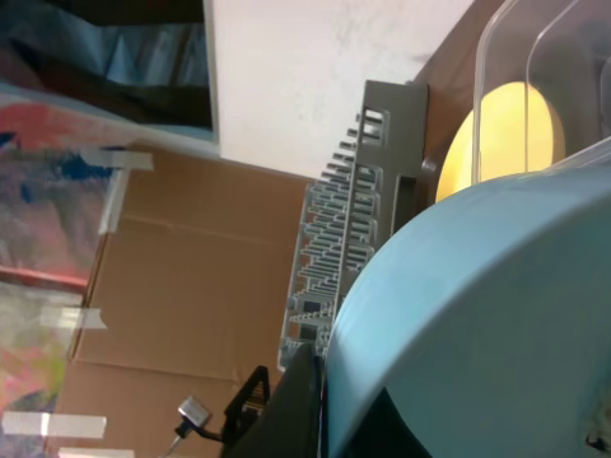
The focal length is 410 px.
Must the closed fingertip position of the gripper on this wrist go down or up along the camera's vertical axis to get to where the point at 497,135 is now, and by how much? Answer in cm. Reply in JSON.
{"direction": "up", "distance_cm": 9.2}

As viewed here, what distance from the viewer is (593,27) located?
24.2 cm

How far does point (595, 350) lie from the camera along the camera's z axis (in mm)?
135

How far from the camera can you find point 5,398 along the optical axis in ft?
3.455

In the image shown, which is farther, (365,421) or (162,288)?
(162,288)

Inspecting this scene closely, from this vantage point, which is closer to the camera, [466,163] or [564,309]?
[564,309]

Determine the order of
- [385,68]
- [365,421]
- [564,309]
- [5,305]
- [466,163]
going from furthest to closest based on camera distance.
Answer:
[5,305] → [385,68] → [466,163] → [564,309] → [365,421]

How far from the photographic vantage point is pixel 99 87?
1112 mm

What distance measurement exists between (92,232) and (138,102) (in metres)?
0.375

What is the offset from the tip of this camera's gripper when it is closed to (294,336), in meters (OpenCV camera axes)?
(-0.029, 0.216, 0.873)

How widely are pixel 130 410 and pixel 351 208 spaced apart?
863 millimetres

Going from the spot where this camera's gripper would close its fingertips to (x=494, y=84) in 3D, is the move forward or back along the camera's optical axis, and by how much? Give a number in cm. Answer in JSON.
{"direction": "forward", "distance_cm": 15.9}

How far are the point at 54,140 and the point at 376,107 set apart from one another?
0.989 m

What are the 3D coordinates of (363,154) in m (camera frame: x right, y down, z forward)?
(0.084, -0.108, 0.594)

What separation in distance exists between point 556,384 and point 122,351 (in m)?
1.139

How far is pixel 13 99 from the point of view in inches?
46.70

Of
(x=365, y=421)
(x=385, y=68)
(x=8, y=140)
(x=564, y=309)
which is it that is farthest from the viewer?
(x=8, y=140)

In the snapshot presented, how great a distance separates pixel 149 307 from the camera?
1124 millimetres

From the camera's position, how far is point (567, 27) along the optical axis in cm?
24.5

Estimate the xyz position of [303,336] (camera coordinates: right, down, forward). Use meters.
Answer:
(-0.003, 0.245, 0.945)

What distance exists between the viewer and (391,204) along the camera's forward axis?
0.580 meters

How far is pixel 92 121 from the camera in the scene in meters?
1.207

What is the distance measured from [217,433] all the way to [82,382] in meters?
0.616

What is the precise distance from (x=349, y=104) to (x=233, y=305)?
630 mm

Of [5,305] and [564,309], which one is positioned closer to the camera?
[564,309]

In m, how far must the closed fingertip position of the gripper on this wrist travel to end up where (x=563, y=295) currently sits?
0.084

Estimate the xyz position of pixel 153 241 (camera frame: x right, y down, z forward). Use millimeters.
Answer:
(-418, 33, 1161)
